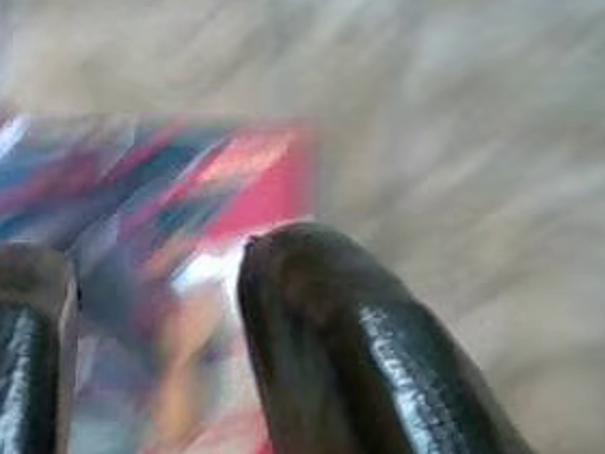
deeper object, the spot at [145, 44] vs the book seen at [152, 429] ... The spot at [145, 44].
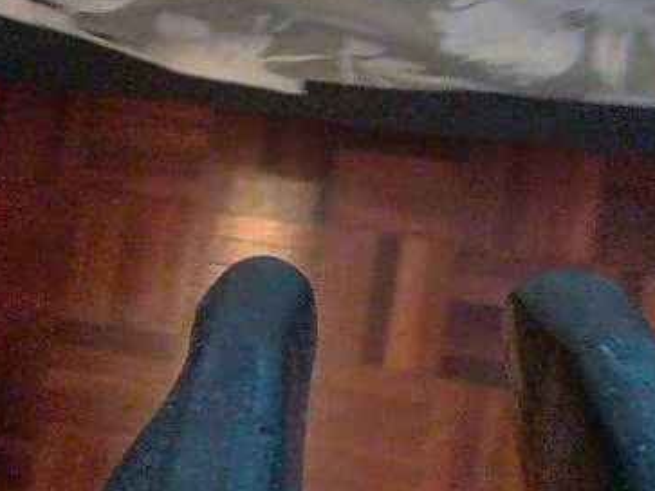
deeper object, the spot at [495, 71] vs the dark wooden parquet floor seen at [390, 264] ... The dark wooden parquet floor seen at [390, 264].
